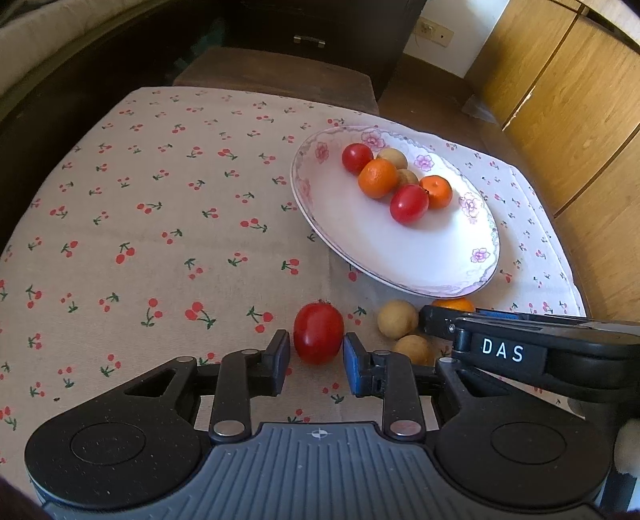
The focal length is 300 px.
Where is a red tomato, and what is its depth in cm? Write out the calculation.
Pixel: (319, 338)
Opposite edges: (318, 302), (318, 365)
Apparent size = 365 - 302 = 63 px
True size ≈ 3.4 cm
Depth = focal length · true size / apparent size = 300 · 3.4 / 63 = 16.2 cm
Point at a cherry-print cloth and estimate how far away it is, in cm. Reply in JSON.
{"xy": [159, 239], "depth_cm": 18.4}
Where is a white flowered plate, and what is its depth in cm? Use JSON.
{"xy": [420, 256], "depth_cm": 23.1}
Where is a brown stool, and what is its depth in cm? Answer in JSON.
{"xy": [276, 72], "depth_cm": 35.5}
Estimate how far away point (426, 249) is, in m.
0.237
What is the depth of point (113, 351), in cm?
13.9
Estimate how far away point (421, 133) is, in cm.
35.3
